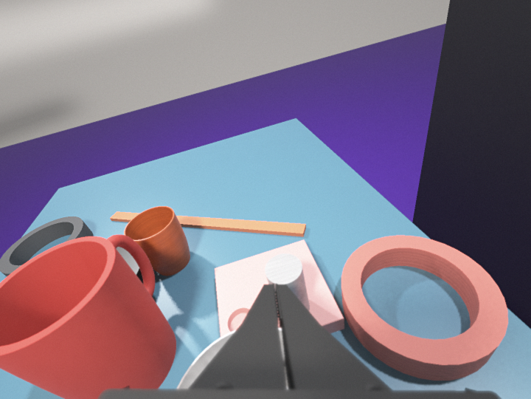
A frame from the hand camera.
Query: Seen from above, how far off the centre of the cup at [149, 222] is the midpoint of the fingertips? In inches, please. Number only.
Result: 6.7
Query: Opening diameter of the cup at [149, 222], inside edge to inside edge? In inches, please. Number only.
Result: 1.9
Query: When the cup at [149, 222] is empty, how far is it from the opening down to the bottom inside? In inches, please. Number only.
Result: 2.3
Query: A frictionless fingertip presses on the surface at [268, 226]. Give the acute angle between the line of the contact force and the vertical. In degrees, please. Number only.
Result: 1
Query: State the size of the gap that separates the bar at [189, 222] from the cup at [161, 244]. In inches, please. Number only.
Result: 1.3
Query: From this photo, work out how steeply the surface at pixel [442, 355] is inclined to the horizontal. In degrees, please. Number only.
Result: 0
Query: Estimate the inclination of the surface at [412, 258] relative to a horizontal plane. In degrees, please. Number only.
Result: 90
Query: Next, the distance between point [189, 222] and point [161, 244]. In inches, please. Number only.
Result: 3.6
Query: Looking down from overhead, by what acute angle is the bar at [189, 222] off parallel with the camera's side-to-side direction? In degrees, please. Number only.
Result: 18
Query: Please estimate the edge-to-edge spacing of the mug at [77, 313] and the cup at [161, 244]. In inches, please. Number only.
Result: 0.4
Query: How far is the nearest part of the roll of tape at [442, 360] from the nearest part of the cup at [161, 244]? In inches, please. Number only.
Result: 6.4
